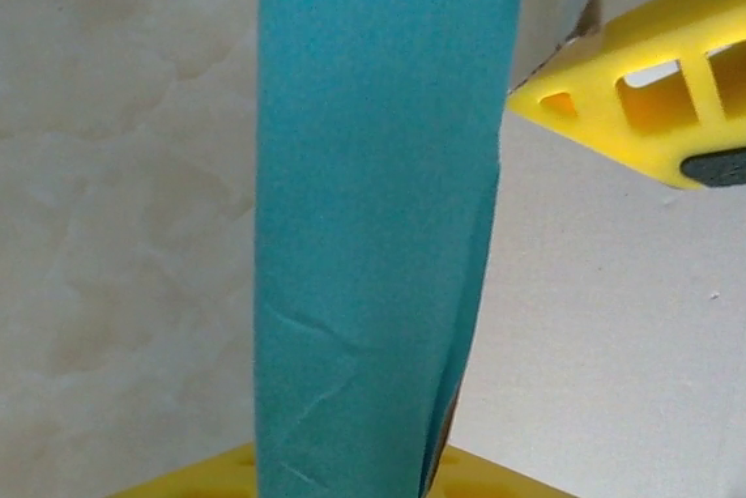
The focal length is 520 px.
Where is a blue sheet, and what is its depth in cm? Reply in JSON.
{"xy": [387, 49], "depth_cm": 5.0}
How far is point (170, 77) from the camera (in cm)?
15.9
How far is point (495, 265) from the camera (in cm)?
18.9
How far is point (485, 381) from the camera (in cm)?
19.6
